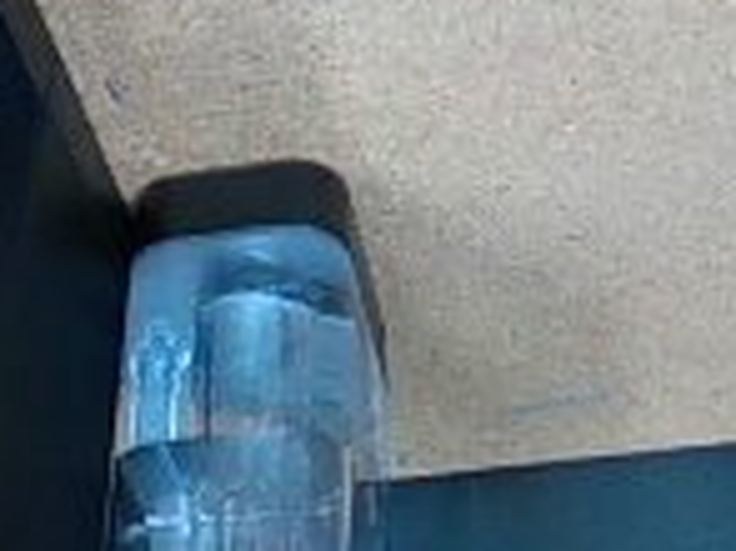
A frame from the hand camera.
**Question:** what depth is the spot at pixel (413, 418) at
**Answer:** 65.2cm

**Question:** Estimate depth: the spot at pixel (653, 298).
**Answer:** 59.2cm

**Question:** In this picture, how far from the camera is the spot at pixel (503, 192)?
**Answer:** 54.5cm

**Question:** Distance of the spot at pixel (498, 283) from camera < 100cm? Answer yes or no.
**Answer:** yes

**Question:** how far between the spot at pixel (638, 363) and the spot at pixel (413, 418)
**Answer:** 9.7cm

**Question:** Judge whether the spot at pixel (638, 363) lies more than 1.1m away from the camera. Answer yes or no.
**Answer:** no

